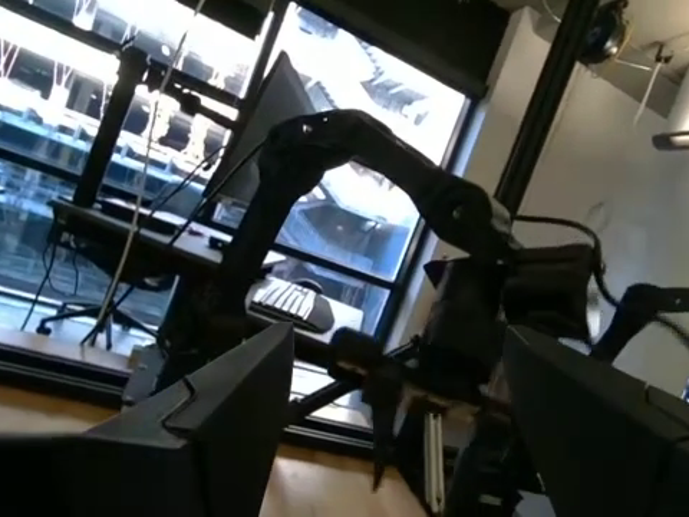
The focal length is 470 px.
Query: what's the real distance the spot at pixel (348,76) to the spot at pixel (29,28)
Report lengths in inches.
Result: ~77.8 inches
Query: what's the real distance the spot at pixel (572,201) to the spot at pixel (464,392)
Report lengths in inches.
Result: ~135.9 inches
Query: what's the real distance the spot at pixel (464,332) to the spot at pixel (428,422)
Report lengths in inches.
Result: ~15.5 inches
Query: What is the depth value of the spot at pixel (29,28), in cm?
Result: Roughly 278.7 centimeters from the viewpoint.
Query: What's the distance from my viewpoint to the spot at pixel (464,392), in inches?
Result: That's 14.0 inches.
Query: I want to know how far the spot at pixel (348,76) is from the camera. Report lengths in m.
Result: 3.333 meters or so.
